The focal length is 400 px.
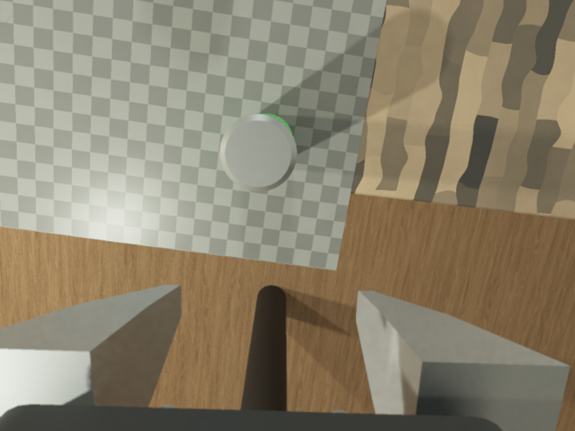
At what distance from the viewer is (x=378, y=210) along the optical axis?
1159mm

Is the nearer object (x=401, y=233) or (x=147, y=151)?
(x=147, y=151)

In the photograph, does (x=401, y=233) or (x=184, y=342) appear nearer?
(x=401, y=233)

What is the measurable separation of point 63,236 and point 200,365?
580 millimetres

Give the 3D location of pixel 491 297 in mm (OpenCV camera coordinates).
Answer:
(632, 253, 1231)

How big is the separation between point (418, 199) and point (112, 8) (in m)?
0.351

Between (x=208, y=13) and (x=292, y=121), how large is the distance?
12.6cm

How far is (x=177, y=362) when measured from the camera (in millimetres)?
1280

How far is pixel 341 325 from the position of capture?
1.251 meters

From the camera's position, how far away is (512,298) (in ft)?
4.046

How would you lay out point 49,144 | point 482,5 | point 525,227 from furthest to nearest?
point 525,227 → point 49,144 → point 482,5

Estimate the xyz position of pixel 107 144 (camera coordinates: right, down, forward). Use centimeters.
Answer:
(-18.1, -7.2, 39.9)

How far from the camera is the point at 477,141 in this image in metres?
0.401

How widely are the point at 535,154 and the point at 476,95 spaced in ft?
0.291

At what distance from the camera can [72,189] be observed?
0.410 meters

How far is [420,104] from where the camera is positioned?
0.392m

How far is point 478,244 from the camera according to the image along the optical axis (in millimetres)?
1188
